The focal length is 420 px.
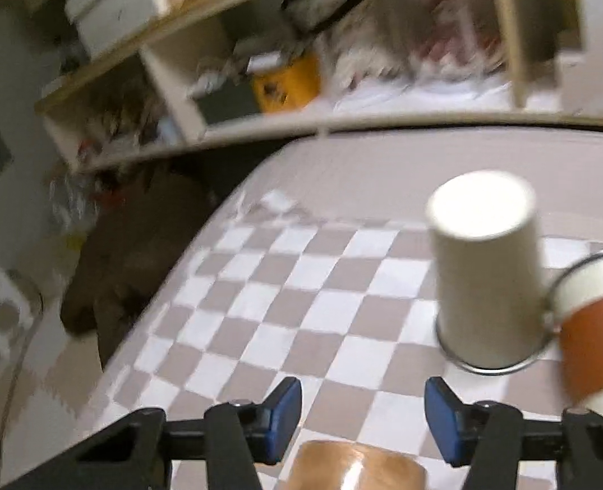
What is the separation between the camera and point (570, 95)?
45.1 centimetres

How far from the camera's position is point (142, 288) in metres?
0.637

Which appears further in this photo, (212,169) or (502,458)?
(212,169)

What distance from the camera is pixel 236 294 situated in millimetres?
387

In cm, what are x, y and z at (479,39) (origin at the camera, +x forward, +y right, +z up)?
(53.7, 25.5, 31.9)

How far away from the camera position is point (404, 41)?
64.8 cm

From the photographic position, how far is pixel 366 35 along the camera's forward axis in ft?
2.193

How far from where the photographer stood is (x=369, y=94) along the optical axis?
71.2 centimetres

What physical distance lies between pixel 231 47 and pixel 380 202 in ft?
2.434

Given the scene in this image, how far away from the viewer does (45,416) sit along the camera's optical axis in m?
0.811

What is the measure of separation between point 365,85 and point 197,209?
1.445 feet

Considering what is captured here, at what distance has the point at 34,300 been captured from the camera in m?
1.228

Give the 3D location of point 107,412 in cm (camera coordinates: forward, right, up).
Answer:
(34.4, -18.9, -15.1)

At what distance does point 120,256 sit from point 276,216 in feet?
1.522

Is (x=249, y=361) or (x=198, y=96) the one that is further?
(x=198, y=96)

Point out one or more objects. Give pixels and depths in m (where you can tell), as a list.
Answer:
- cluttered wooden shelf (356,60): 0.694 m
- bamboo cup (356,471)
- white cup (484,274): 0.197 m

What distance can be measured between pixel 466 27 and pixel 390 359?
51.2 cm

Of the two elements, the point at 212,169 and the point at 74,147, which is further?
the point at 74,147
